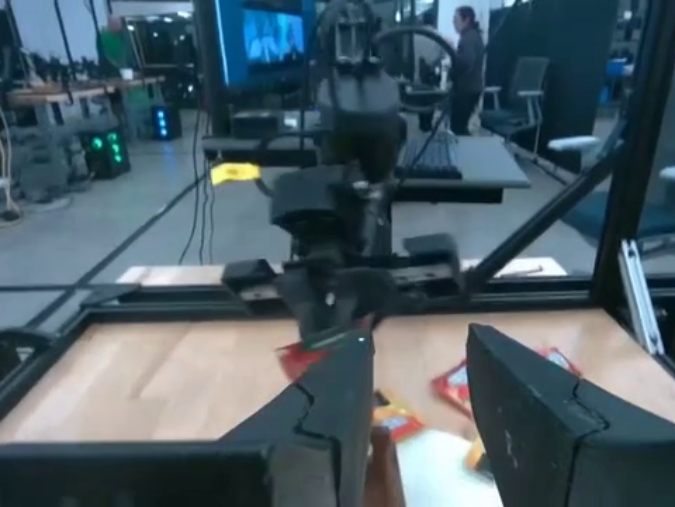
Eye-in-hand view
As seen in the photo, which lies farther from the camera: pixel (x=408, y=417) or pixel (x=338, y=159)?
pixel (x=408, y=417)

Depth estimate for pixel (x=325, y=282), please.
323mm

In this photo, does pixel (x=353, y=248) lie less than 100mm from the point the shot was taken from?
no

